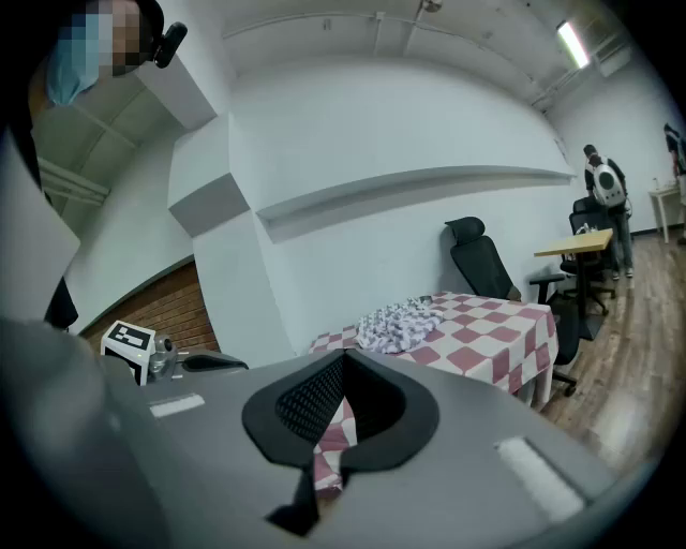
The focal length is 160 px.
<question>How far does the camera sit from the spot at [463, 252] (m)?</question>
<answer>0.823 metres</answer>
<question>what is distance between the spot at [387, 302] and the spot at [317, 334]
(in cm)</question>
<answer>44.6 centimetres</answer>
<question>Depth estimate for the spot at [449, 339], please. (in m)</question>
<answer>0.422 metres</answer>
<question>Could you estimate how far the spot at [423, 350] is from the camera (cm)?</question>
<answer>42.7 centimetres</answer>
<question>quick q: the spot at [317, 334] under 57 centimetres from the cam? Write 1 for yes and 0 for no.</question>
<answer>0</answer>
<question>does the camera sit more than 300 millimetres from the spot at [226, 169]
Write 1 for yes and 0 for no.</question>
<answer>1</answer>
